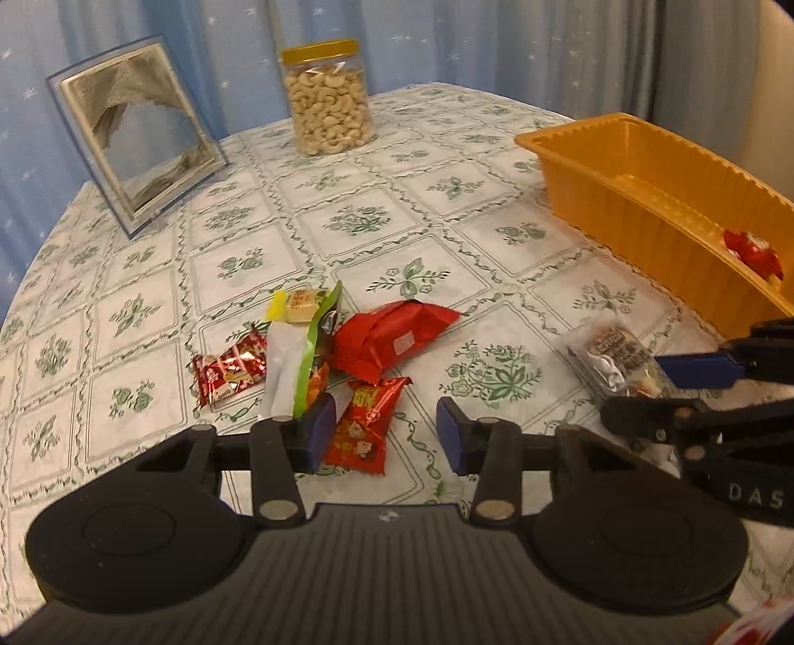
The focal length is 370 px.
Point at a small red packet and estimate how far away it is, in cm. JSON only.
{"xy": [365, 432], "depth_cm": 15.2}
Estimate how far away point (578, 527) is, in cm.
5.0
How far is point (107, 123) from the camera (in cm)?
26.5
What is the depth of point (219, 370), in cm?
18.4
